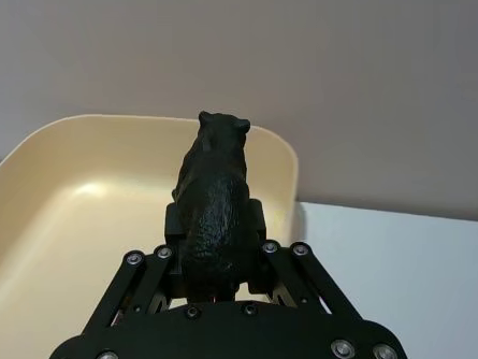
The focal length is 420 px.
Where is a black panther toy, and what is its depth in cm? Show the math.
Pixel: (211, 183)
Edges: (178, 208), (247, 203)
Size in pixels = √((247 - 178)² + (208 - 203)²) = 69 px
Physical size ≈ 2.5 cm
Distance from the camera = focal length × physical size / size in pixels = 420 × 2.5 / 69 = 15.2 cm
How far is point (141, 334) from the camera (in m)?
0.110
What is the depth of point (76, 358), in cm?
10.4
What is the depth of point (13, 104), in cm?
41.6
